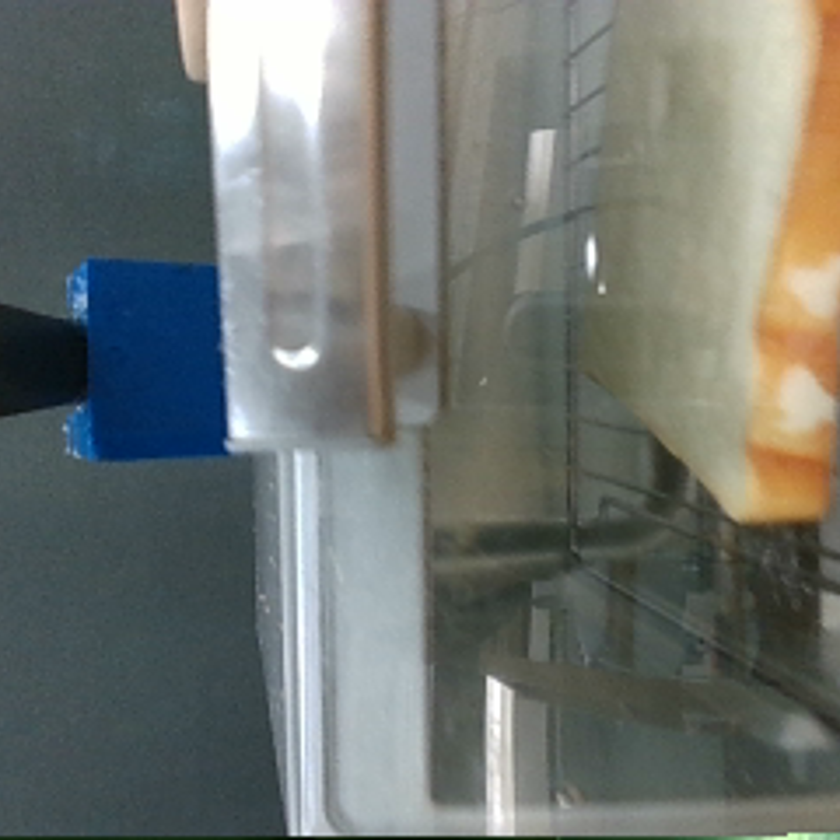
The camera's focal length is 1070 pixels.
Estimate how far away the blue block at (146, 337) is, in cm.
26.2
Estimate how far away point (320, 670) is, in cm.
18.8
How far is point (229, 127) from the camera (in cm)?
13.1
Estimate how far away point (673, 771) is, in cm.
20.6
